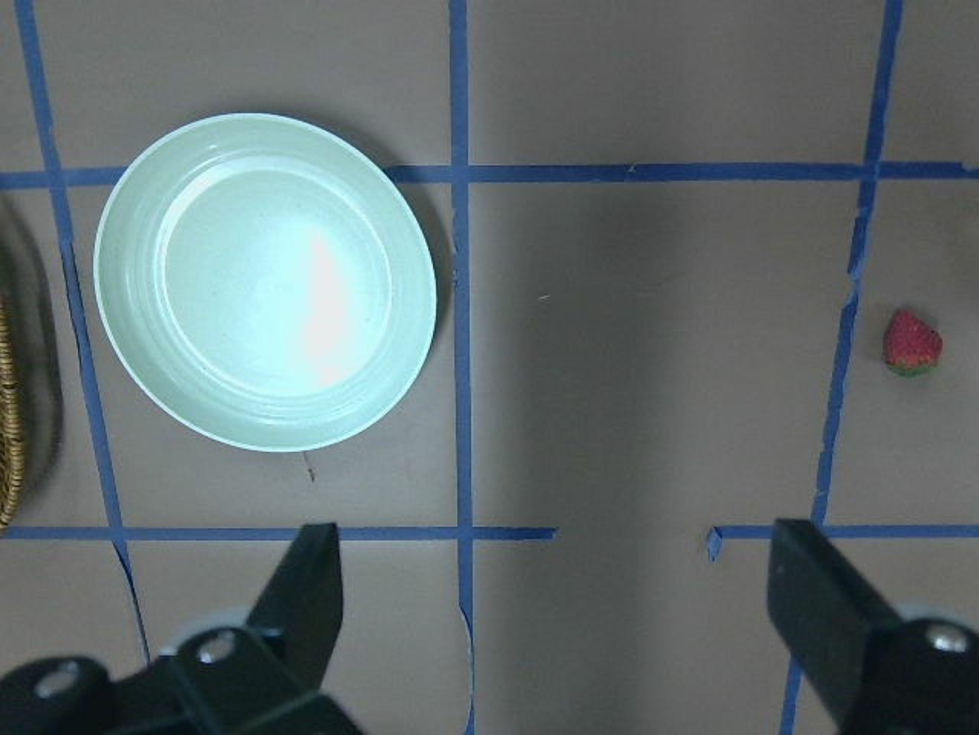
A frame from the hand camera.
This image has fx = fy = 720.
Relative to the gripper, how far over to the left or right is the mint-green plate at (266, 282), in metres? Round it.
left 0.16 m
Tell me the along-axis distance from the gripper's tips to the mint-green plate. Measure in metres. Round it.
around 0.28 m
